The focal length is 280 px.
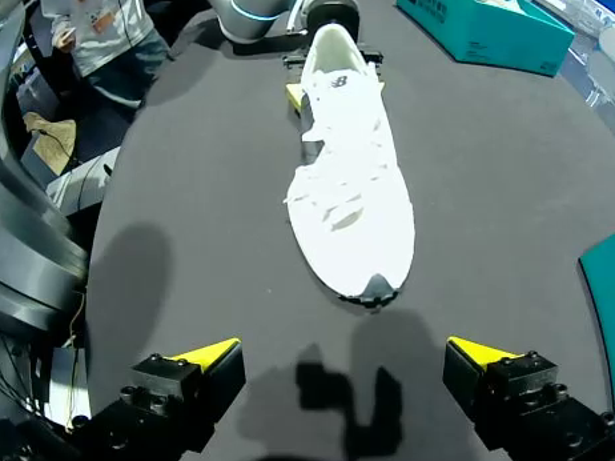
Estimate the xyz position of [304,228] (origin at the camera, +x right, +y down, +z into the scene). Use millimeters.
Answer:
(-3, -2, 232)

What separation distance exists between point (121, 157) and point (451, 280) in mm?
498

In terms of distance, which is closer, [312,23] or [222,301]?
[222,301]

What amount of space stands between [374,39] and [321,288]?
0.50 meters

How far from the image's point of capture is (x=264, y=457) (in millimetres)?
184

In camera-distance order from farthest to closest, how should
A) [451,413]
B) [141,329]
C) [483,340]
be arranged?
[141,329] → [483,340] → [451,413]

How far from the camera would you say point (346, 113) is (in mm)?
227

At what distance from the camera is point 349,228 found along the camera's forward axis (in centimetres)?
20.9

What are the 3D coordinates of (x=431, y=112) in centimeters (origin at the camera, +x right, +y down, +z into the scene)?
(16.9, -16.8, 34.4)

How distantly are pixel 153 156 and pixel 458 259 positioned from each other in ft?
1.38

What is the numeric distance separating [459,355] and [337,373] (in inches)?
5.74

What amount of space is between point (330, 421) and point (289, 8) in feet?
1.98

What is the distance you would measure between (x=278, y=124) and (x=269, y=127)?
0.01m

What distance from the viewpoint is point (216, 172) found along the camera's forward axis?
332mm

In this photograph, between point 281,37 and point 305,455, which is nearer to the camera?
point 305,455

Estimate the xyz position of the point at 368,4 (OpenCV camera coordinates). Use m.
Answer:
(0.142, -0.637, 0.592)

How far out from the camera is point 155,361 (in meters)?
0.07

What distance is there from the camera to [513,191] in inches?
10.74

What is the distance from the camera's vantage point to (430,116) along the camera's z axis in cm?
34.1

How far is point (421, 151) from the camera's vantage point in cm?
31.2

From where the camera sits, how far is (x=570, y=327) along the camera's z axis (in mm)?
188

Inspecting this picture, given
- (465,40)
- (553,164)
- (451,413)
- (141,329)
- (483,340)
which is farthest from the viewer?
(465,40)

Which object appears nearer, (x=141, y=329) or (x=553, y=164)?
(x=141, y=329)
